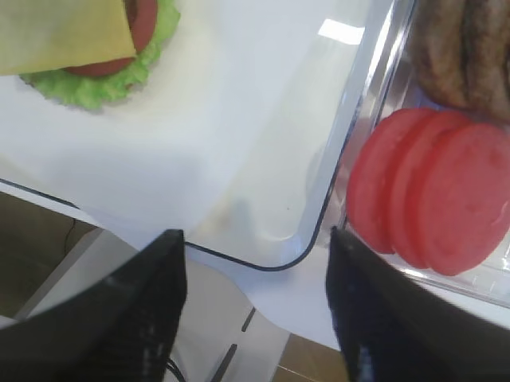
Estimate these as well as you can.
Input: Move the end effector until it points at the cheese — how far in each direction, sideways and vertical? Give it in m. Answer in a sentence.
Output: Pointing the fingers straight at the cheese calls for a shift of 0.11 m to the left and 0.06 m up.
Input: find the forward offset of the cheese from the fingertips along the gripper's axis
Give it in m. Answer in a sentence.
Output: The along-axis distance from the fingertips to the cheese works out to 0.12 m.
